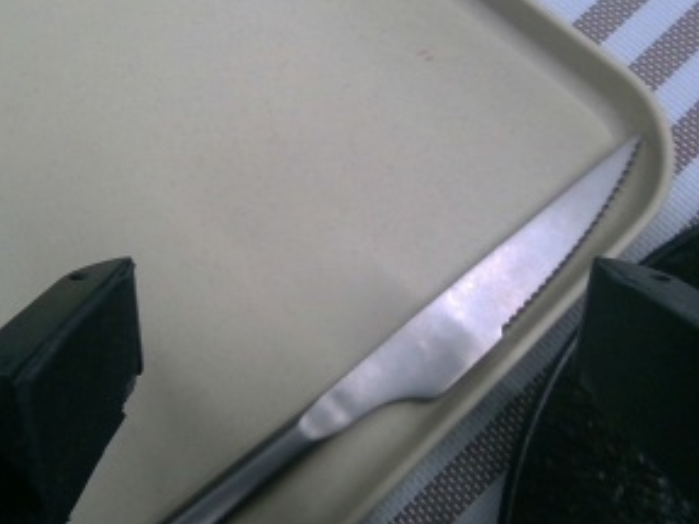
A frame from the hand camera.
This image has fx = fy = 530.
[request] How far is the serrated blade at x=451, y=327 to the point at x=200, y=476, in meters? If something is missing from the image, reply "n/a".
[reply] About 0.083 meters
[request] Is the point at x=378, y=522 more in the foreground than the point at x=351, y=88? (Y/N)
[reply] Y
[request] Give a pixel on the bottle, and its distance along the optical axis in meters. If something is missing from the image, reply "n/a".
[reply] n/a
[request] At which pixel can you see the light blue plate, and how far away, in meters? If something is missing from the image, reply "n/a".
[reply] n/a
